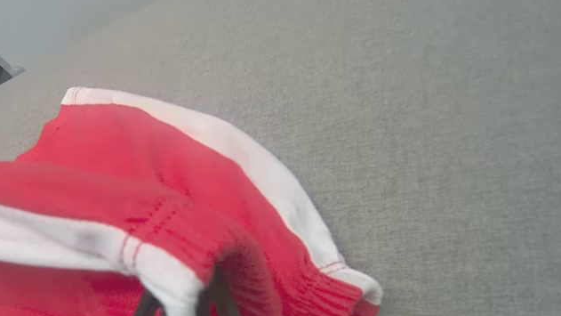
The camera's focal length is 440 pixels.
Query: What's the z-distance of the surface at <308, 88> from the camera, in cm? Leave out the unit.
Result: 24
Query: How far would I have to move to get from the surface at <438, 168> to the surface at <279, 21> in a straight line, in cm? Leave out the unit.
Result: 15
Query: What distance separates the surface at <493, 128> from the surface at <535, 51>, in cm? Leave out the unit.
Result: 4
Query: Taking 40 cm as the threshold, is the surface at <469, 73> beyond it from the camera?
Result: no
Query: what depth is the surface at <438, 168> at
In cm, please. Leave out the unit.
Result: 19
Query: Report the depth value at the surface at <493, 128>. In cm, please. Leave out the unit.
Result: 19
